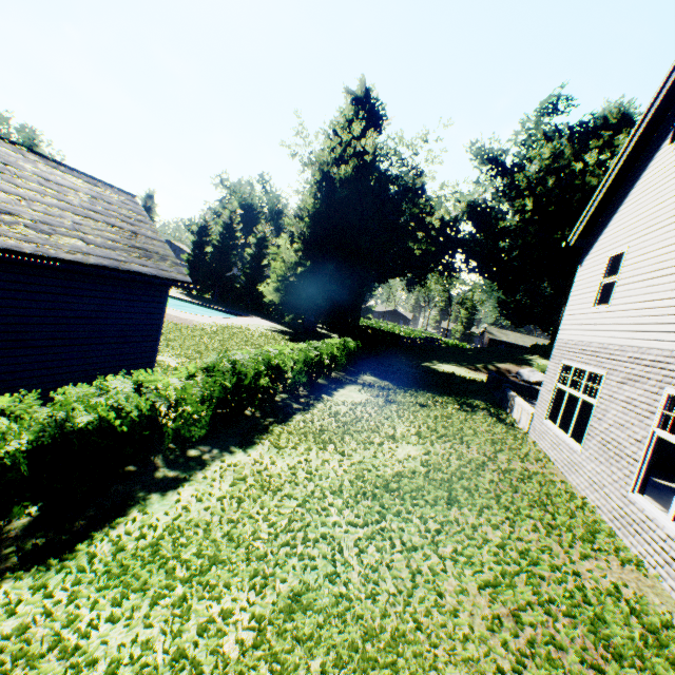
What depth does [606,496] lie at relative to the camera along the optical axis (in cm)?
677

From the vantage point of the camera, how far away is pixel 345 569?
4344mm

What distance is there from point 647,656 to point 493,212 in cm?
4933

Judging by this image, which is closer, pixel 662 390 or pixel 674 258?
pixel 662 390

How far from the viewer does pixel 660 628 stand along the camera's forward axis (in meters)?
3.99

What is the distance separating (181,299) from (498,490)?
41179 mm

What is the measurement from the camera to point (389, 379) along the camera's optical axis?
20688 mm

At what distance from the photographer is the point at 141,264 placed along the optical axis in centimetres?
906

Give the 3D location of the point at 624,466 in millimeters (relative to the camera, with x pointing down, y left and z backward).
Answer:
(2479, -5515, -6477)

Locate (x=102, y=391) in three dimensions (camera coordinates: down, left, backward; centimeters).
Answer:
(95, 413, -593)

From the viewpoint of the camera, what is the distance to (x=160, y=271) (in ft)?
31.4

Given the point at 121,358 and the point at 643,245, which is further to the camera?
the point at 121,358

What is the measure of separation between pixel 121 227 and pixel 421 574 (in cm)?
1064

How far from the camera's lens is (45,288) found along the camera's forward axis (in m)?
7.01

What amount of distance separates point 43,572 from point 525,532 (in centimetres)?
658

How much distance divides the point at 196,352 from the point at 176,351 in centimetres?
86

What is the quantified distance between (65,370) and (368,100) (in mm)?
34986

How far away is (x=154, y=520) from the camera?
4910 mm

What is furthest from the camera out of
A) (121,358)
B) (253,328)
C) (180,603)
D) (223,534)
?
(253,328)

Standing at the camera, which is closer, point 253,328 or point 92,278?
point 92,278

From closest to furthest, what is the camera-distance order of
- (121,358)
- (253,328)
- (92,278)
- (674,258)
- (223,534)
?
1. (223,534)
2. (674,258)
3. (92,278)
4. (121,358)
5. (253,328)

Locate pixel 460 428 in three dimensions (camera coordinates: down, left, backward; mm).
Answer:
(2889, -3891, -10688)

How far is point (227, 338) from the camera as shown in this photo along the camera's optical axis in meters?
22.0
